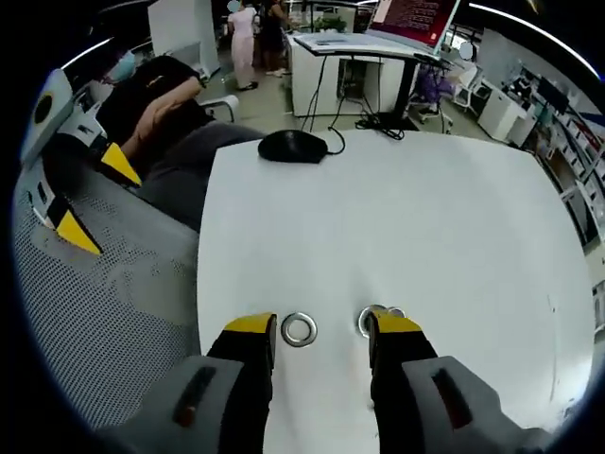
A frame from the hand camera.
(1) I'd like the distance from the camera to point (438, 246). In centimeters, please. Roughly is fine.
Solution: Approx. 23 cm
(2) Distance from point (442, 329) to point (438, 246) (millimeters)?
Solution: Approx. 111 mm
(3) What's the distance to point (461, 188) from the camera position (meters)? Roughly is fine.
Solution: Approx. 0.29 m
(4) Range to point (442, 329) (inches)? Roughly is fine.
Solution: Approx. 7 in
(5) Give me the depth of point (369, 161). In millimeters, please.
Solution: Approx. 310 mm
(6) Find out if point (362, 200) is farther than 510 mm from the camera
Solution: No
